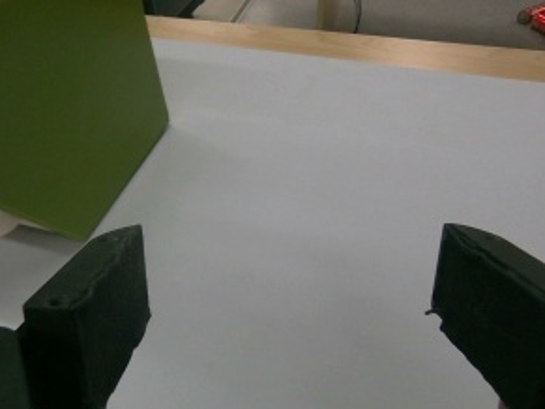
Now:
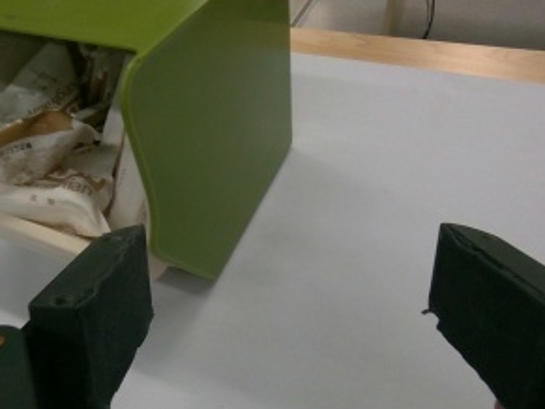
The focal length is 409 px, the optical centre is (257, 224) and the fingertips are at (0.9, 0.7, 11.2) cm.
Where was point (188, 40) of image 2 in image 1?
[6, 17]
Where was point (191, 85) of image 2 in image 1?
[17, 57]
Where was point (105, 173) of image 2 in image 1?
out of view
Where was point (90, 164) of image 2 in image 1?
out of view
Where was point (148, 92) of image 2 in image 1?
out of view
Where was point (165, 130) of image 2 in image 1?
out of view
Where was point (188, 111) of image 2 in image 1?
[17, 80]
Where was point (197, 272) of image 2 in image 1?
[56, 230]
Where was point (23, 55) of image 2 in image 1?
out of view
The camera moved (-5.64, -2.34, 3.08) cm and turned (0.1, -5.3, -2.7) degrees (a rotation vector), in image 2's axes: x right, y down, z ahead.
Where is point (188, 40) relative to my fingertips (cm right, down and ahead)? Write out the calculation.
In image 1: (6, 17)
Lens distortion: small
Without the rotation = (6, 17) rotated by (-0.1, 5.3, 2.7) degrees = (65, 18)
Shift in x = 65 - 188 = -123 px
Pixels from centre = 65 - 257 = -192 px
Depth = (focal length * move right - pixels from centre * move ahead) / shift = (409 * (-5.64) - (-192) * 3.08) / (-123) = (-2306.76 - (-591.36)) / (-123) = -1715.4 / (-123) = 13.9 cm
Right of the camera = (x - centre x) * depth / focal length = (188 - 257) * 13.9 / 409 = -2.3 cm
Down from the camera = (y - centre y) * depth / focal length = (40 - 224) * 13.9 / 409 = -6.3 cm
From the fingertips = (right, down, depth) - fingertips = (-2.3, -6.3, 13.9) - (0.9, 0.7, 11.2) = (-3.2, -7.0, 2.7) cm
Would the fingertips close on that exact spot? no
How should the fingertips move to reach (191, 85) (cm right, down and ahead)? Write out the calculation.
In image 1: (17, 57)
Lens distortion: small
Without the rotation = (17, 57) rotated by (-0.1, 5.3, 2.7) degrees = (73, 56)
Shift in x = 73 - 191 = -118 px
Pixels from centre = 73 - 257 = -184 px
Depth = (focal length * move right - pixels from centre * move ahead) / shift = (409 * (-5.64) - (-184) * 3.08) / (-118) = (-2306.76 - (-566.72)) / (-118) = -1740.04 / (-118) = 14.7 cm
Right of the camera = (x - centre x) * depth / focal length = (191 - 257) * 14.7 / 409 = -2.4 cm
Down from the camera = (y - centre y) * depth / focal length = (85 - 224) * 14.7 / 409 = -5.0 cm
From the fingertips = (right, down, depth) - fingertips = (-2.4, -5.0, 14.7) - (0.9, 0.7, 11.2) = (-3.3, -5.7, 3.5) cm
Would the fingertips close on that exact spot? no
